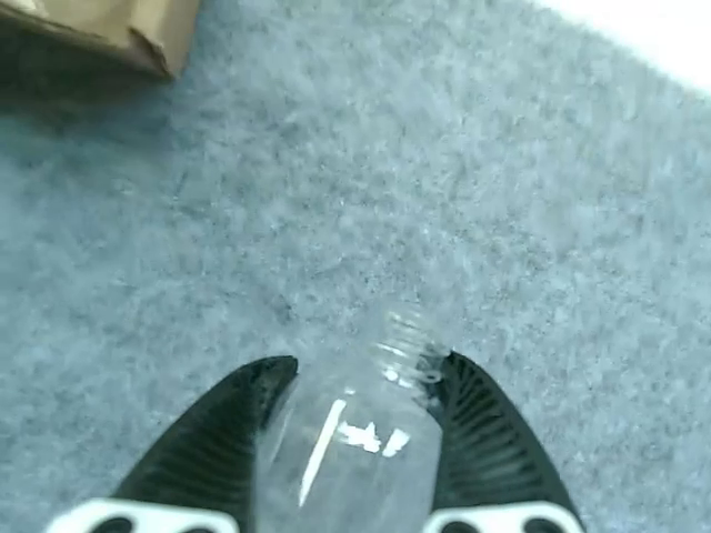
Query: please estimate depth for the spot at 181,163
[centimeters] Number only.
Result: 14.5
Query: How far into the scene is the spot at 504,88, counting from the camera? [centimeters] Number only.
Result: 16.0
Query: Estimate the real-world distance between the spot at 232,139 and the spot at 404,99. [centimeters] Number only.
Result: 5.3
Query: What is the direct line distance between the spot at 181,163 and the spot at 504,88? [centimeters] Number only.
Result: 10.2
